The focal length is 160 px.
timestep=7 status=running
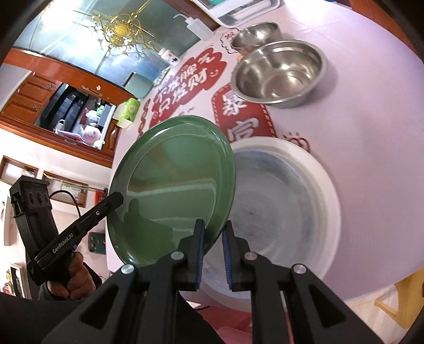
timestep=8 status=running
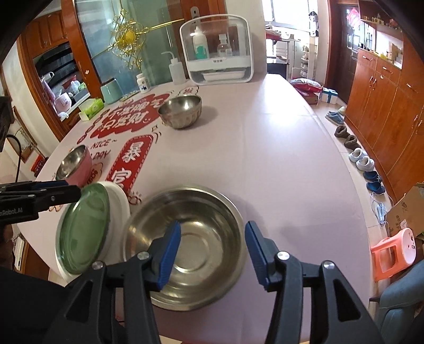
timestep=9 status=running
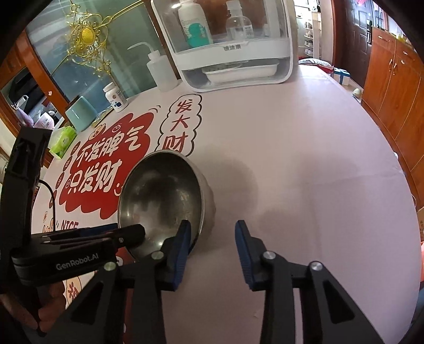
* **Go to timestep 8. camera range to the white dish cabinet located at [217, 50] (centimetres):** 45.4
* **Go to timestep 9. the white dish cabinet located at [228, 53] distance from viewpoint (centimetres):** 23.0
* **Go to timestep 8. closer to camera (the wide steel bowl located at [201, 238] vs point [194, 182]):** wide steel bowl located at [201, 238]
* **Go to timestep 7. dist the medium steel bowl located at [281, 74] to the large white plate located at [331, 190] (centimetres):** 21.1
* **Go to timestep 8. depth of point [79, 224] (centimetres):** 22.3
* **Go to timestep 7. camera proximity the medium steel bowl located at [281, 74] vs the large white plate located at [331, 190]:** large white plate
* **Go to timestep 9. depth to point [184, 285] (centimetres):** 14.9
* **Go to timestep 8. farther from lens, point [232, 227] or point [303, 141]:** point [303, 141]
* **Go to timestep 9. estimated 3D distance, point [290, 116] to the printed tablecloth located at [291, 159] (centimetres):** 9.5
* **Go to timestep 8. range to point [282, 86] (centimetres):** 49.5
